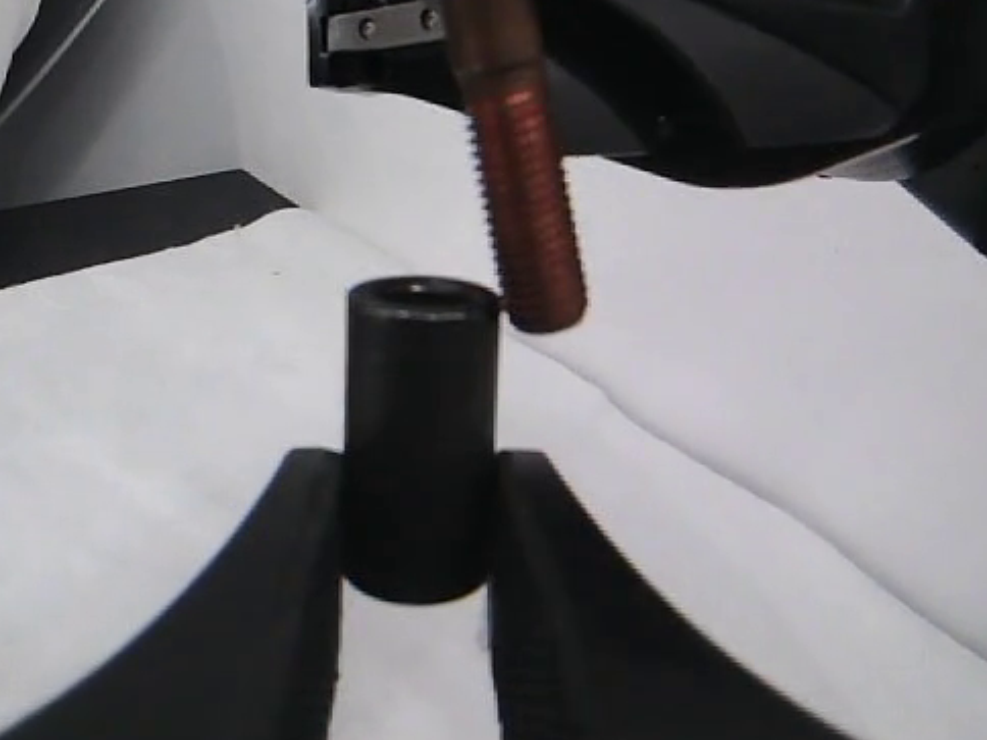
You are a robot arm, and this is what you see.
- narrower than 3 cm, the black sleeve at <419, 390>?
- yes
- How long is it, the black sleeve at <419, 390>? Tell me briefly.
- 3.5 cm, roughly.
